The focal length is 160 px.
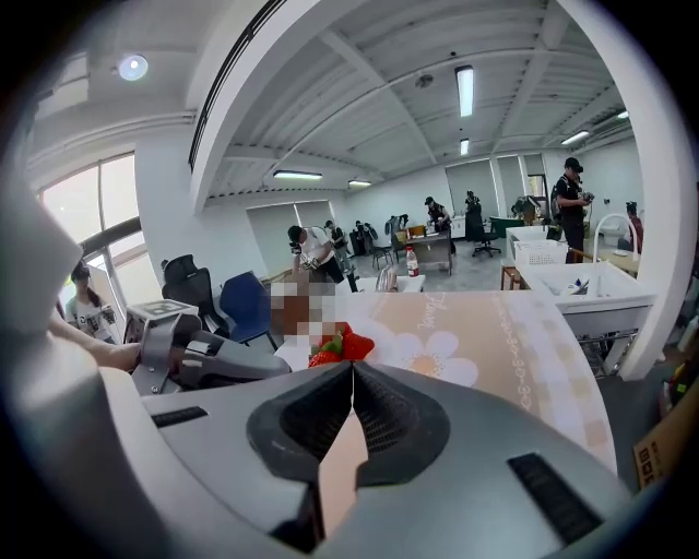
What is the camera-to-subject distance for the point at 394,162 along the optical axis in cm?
390.0

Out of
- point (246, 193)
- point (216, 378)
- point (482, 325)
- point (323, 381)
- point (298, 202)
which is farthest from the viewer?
point (298, 202)

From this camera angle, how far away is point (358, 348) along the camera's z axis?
0.524 ft

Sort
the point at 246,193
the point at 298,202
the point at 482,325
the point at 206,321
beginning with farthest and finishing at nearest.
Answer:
the point at 298,202 → the point at 246,193 → the point at 206,321 → the point at 482,325

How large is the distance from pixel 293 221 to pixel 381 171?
3.02 m

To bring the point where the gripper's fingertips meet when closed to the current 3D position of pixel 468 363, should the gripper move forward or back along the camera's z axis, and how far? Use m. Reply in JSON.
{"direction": "forward", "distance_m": 0.115}

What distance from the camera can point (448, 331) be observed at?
304 millimetres

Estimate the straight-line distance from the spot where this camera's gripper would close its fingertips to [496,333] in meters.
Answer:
0.32

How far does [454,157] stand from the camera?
363.5 centimetres

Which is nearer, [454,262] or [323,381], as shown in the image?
[323,381]

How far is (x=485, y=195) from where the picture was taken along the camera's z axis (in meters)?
3.67

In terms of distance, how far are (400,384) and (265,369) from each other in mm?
128

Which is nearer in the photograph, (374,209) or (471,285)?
(471,285)

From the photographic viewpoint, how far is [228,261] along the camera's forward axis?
3.17m

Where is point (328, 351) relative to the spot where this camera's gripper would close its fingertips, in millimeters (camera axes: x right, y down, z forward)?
(-17, 13, 42)

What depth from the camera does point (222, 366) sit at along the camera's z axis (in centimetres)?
11.4

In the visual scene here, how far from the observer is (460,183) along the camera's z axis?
386.1 centimetres

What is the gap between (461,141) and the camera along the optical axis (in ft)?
8.25

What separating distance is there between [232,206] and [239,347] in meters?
4.41

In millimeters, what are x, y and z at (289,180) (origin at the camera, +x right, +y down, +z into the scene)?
(-1528, -2433, 3502)

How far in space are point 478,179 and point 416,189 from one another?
1.90 meters

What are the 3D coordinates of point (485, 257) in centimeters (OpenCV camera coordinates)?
(281.0, -50.6, 294.1)

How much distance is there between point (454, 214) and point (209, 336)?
5442 mm

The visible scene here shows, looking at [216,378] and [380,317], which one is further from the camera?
[380,317]

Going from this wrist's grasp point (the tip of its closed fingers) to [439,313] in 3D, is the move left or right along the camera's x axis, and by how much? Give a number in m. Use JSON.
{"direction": "right", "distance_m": 0.214}

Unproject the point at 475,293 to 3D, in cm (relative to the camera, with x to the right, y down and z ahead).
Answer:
(32.8, 3.3, 38.3)

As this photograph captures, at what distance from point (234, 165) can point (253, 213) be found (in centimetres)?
155.6
